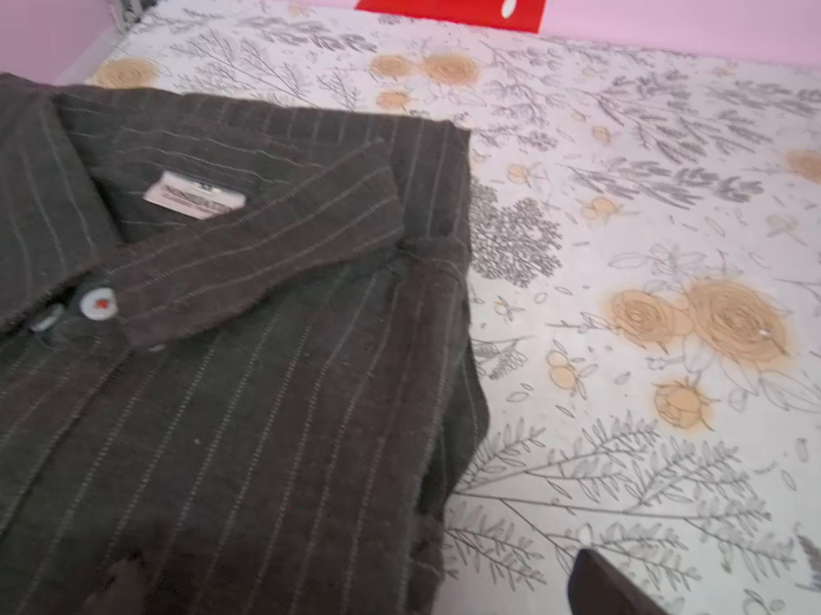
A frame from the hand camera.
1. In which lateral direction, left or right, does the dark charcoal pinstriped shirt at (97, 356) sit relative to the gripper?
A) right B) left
B) left
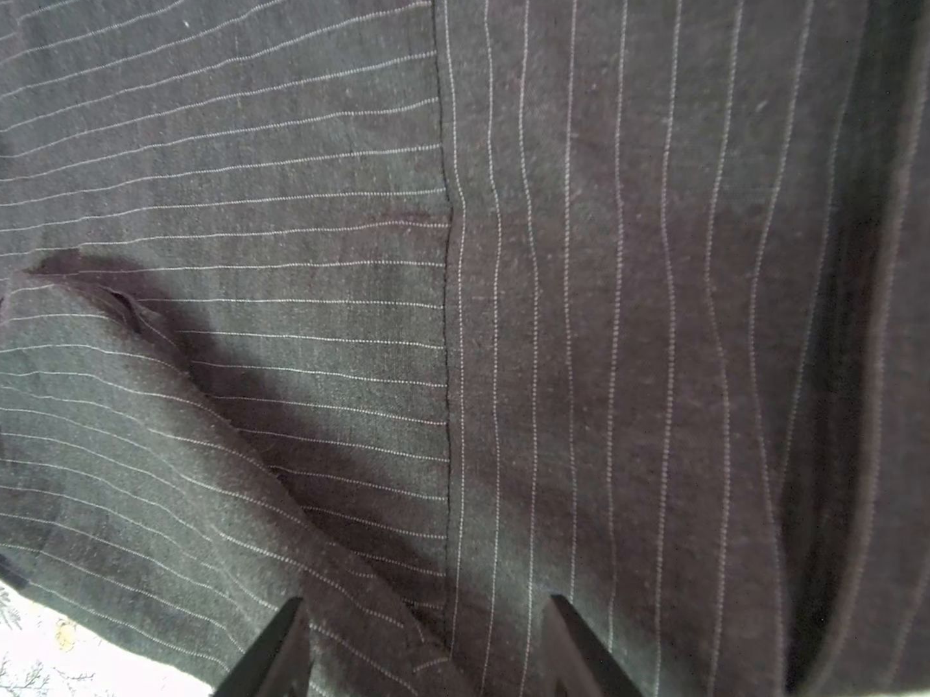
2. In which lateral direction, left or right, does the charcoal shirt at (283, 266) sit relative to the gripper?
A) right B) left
B) left
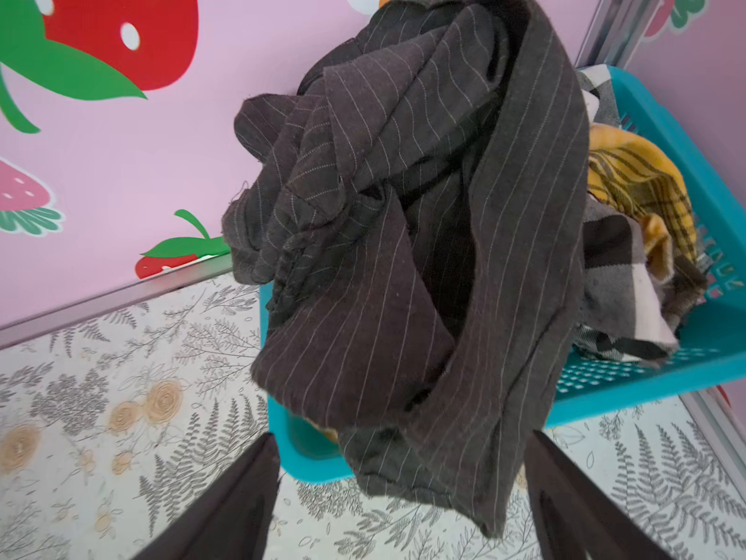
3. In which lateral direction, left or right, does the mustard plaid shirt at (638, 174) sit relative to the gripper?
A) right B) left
A) right
